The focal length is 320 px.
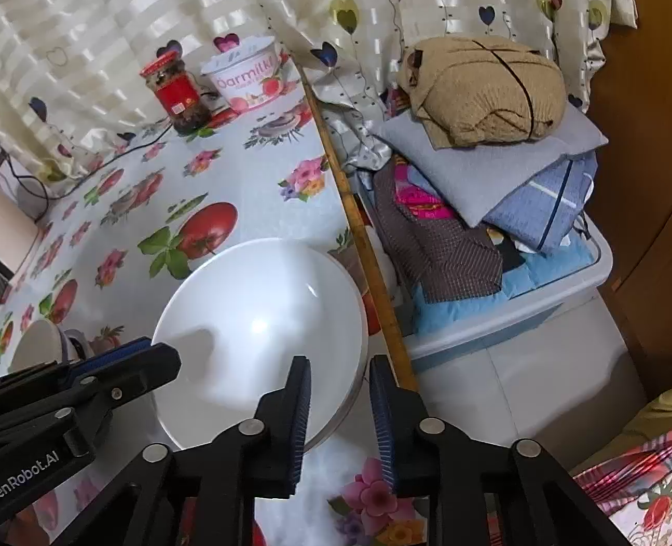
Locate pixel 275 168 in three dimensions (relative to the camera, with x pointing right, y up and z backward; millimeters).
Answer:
(-58, 102, -296)

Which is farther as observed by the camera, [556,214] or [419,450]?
[556,214]

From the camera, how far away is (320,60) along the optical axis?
434 mm

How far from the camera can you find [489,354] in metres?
0.773

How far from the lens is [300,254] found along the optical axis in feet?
0.510

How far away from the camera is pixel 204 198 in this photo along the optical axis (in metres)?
0.305

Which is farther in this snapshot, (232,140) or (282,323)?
(232,140)

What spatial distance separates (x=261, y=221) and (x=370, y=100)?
418 millimetres

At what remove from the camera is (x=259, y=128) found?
361mm

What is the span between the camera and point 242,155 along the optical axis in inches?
13.01

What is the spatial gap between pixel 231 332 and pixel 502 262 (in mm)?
477

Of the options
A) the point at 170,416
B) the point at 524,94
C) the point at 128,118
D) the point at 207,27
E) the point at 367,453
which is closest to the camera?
the point at 170,416

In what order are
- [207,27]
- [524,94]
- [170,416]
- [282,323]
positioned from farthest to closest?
[207,27] > [524,94] > [282,323] > [170,416]

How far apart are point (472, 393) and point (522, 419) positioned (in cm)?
15.9

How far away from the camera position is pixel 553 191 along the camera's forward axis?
1.359 ft

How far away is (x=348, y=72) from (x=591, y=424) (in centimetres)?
100.7

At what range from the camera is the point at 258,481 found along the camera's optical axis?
62 millimetres

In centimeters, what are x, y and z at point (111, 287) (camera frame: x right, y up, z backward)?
(-23.6, -1.3, -27.6)

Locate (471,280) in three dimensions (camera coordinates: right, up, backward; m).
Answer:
(0.218, -0.011, -0.480)

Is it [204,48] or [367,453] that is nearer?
[367,453]

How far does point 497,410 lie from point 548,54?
0.854 meters

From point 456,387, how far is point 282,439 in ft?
2.608

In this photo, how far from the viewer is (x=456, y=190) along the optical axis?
1.468 ft
